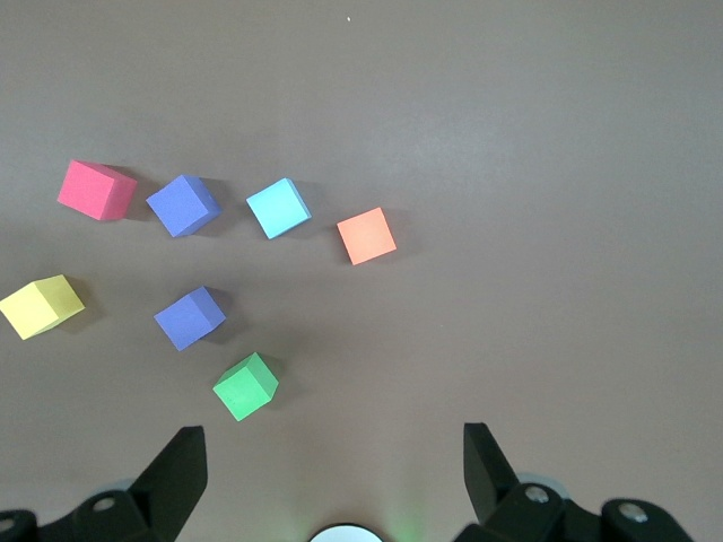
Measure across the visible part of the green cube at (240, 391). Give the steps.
Physical size ≈ 7.6 cm
Opposite edges: (224, 403), (269, 371)
Size in pixels = √((269 − 224)² + (403 − 371)²) = 55 px
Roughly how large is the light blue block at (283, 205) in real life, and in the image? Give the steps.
Physical size ≈ 6.3 cm
Opposite edges: (258, 219), (300, 196)
Size in pixels = √((300 − 258)² + (219 − 196)²) = 48 px
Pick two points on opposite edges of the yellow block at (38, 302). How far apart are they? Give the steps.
Physical size ≈ 6.6 cm
Opposite edges: (28, 284), (53, 327)
Size in pixels = √((53 − 28)² + (327 − 284)²) = 50 px
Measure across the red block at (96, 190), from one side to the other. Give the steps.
Physical size ≈ 7.1 cm
Opposite edges: (88, 214), (106, 166)
Size in pixels = √((106 − 88)² + (214 − 166)²) = 51 px
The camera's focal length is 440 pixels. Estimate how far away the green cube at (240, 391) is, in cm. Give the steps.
Depth = focal length × physical size ÷ size in pixels = 440 × 7.6 ÷ 55 = 60.8 cm
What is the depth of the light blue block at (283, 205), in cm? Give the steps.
Depth = focal length × physical size ÷ size in pixels = 440 × 6.3 ÷ 48 = 57.8 cm
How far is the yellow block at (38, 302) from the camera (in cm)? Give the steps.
Depth = focal length × physical size ÷ size in pixels = 440 × 6.6 ÷ 50 = 58.1 cm
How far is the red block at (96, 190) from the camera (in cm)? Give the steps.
Depth = focal length × physical size ÷ size in pixels = 440 × 7.1 ÷ 51 = 61.3 cm
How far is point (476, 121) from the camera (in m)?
0.613
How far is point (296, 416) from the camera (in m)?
0.683
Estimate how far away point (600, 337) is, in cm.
66.3
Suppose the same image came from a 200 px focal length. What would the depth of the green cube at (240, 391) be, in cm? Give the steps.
Depth = focal length × physical size ÷ size in pixels = 200 × 7.6 ÷ 55 = 27.6 cm
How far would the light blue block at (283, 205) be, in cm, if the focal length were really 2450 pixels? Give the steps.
Depth = focal length × physical size ÷ size in pixels = 2450 × 6.3 ÷ 48 = 321.6 cm
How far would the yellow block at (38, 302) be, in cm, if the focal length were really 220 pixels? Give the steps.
Depth = focal length × physical size ÷ size in pixels = 220 × 6.6 ÷ 50 = 29.0 cm
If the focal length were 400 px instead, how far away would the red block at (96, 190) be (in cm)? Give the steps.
Depth = focal length × physical size ÷ size in pixels = 400 × 7.1 ÷ 51 = 55.7 cm
